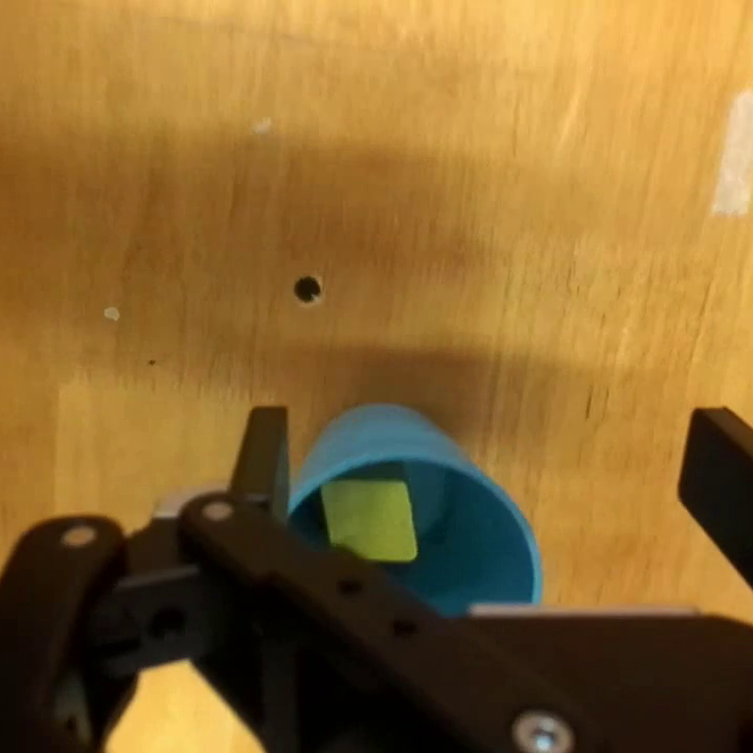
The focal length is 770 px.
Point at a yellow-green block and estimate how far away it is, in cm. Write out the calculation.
Position in the image: (368, 508)
Endpoints: (326, 520), (412, 520)
Size in pixels = 412 - 326 = 86 px
Actual size ≈ 2.5 cm
Depth = focal length × actual size / size in pixels = 770 × 2.5 / 86 = 22.4 cm
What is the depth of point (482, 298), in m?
0.27
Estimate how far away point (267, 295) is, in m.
0.26
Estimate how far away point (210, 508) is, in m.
0.12
